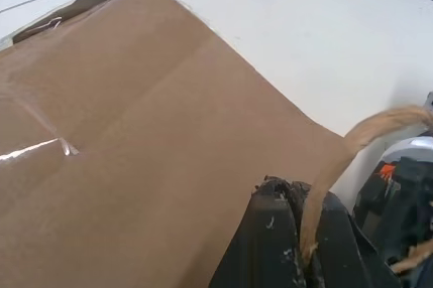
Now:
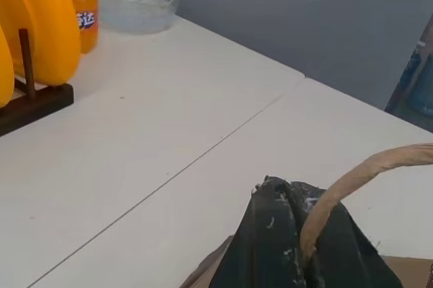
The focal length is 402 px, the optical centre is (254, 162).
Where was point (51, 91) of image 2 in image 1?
out of view
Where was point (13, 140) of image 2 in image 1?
out of view
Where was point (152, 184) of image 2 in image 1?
out of view
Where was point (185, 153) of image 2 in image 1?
out of view
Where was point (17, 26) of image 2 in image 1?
out of view
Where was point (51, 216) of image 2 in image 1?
out of view
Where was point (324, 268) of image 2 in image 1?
on the gripper
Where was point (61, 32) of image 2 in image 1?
out of view
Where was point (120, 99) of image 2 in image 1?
out of view
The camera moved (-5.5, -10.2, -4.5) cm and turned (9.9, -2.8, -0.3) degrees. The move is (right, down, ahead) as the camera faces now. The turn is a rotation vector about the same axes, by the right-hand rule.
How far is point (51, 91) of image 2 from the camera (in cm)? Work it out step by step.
Match in image 1: out of view, so can't triangulate
Estimated depth ~ 44.1 cm
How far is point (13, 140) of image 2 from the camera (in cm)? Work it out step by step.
Match in image 1: out of view, so can't triangulate
Estimated depth ~ 39.4 cm
